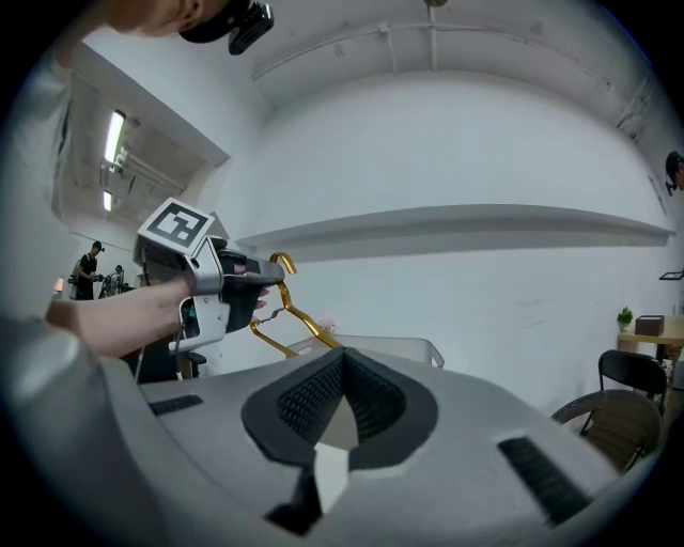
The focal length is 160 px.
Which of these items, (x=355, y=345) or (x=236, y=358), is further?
(x=236, y=358)

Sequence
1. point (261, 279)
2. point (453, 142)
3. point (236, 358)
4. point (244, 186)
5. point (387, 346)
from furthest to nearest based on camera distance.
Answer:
point (244, 186) > point (236, 358) > point (453, 142) > point (387, 346) > point (261, 279)

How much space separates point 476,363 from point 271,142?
1.970 m

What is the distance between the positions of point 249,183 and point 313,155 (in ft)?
1.795

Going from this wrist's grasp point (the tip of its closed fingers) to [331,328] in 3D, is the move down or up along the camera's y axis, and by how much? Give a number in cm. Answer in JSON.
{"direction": "down", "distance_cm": 20.3}

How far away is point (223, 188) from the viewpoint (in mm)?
843

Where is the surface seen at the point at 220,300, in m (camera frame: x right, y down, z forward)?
(-0.128, 0.032, 0.143)

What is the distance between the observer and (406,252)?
0.735 metres

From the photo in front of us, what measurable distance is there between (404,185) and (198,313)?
0.776 metres

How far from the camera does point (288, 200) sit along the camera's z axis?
2.746ft

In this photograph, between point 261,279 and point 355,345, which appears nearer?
point 261,279

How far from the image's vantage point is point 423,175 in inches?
24.27

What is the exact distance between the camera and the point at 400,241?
0.756 meters

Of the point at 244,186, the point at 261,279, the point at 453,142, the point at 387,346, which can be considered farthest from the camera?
the point at 244,186

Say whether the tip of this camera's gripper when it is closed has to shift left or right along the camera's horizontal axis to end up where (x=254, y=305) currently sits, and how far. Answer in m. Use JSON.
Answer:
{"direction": "left", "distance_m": 0.121}

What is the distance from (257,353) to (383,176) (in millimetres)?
1230

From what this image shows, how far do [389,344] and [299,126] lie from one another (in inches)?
61.35

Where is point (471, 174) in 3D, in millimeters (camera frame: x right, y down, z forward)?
(573, -425, 545)

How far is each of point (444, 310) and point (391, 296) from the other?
24.3cm

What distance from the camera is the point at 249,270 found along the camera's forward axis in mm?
179

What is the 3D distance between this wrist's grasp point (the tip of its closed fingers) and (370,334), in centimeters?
66.5

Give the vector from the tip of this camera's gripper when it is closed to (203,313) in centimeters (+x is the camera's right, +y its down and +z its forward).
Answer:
(-12.6, -1.1, 1.6)

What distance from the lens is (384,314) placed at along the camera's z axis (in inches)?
27.98

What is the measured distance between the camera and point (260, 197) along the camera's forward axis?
0.932m

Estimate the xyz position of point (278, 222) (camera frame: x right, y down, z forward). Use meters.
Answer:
(-0.352, -0.255, 0.821)

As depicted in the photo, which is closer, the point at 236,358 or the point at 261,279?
the point at 261,279

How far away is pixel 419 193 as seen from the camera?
1.989 ft
